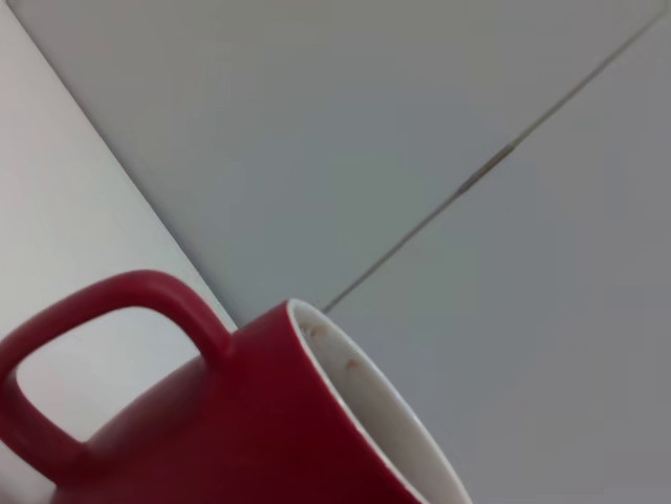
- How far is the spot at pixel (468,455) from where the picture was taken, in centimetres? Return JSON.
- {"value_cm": 39.6}
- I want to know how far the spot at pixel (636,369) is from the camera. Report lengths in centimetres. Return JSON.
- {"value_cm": 37.8}
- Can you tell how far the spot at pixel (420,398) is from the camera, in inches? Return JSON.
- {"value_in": 16.1}
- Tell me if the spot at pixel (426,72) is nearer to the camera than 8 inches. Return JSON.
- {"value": false}
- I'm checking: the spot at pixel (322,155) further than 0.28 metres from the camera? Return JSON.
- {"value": true}
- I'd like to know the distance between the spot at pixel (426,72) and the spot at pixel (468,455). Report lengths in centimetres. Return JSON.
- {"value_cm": 25.7}
